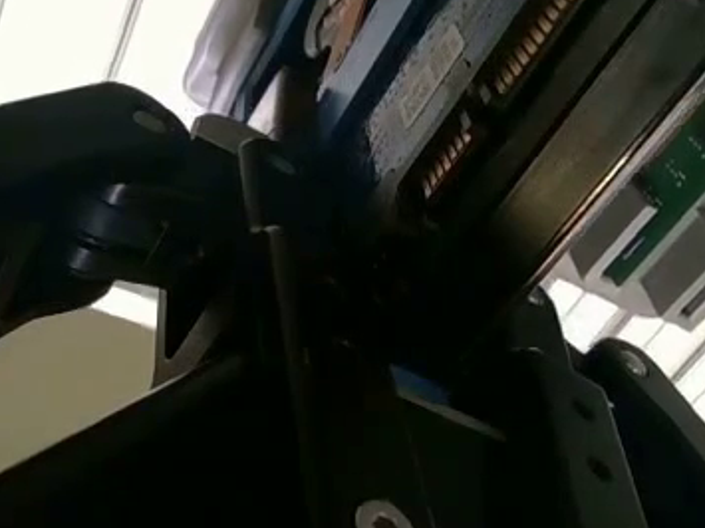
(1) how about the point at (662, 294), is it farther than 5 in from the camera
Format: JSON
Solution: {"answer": true}
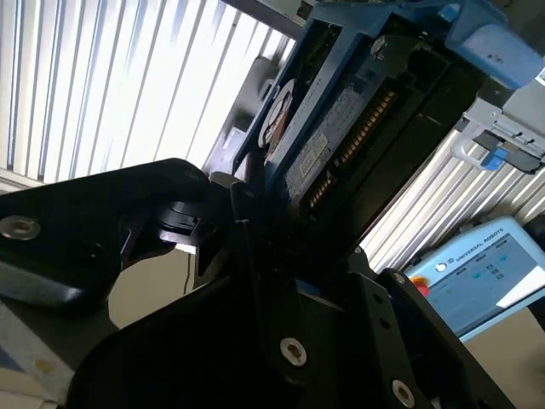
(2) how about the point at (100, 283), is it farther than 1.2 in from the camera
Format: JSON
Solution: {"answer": true}
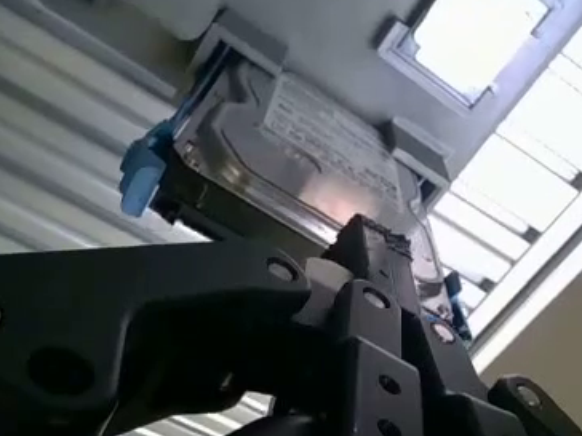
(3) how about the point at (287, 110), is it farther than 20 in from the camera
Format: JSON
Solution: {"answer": false}
